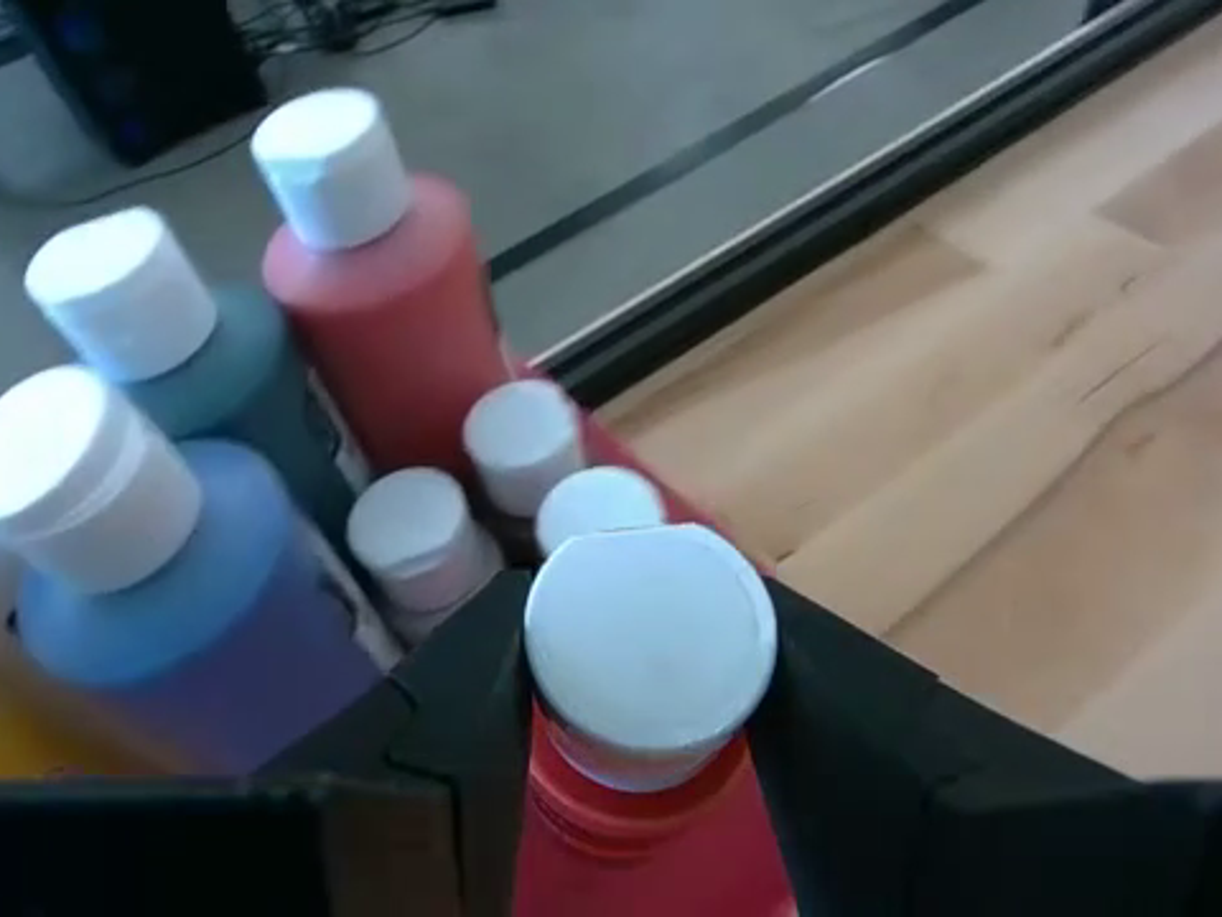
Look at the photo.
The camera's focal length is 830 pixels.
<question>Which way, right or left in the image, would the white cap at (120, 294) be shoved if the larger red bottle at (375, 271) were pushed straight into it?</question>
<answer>Left</answer>
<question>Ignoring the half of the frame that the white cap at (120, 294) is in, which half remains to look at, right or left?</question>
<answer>Right</answer>
